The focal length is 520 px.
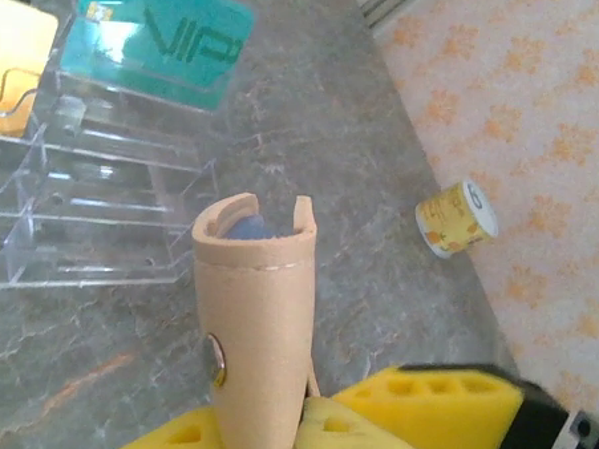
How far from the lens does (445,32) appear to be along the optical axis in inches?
31.46

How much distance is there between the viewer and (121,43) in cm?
23.5

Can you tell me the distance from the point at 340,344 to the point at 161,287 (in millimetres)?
162

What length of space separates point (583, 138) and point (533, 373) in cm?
30.0

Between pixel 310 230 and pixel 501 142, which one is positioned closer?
pixel 310 230

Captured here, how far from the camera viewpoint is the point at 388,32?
86.0 centimetres

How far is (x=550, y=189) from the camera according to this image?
0.688 m

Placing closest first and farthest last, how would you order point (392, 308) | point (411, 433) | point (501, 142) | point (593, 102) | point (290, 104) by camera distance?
1. point (411, 433)
2. point (392, 308)
3. point (290, 104)
4. point (593, 102)
5. point (501, 142)

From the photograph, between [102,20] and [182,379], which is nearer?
[102,20]

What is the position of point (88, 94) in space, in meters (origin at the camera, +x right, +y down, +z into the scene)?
(-0.098, -0.060, 0.238)

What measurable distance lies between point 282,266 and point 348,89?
602 mm

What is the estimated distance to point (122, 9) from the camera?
0.745 feet

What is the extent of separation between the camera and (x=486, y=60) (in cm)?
75.6

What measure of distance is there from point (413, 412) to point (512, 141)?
0.642 meters

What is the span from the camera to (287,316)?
6.6cm

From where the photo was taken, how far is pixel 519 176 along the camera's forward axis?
2.340ft

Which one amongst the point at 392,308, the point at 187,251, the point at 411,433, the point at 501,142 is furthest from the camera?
the point at 501,142

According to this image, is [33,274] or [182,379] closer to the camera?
[33,274]

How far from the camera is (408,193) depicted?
25.05 inches

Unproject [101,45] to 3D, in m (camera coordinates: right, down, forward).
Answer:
(-0.089, -0.080, 0.230)

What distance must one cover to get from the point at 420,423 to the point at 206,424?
9.6 cm

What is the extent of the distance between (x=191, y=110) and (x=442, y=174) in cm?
56.5

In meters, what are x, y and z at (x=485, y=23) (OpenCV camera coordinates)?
(0.260, -0.283, 0.762)
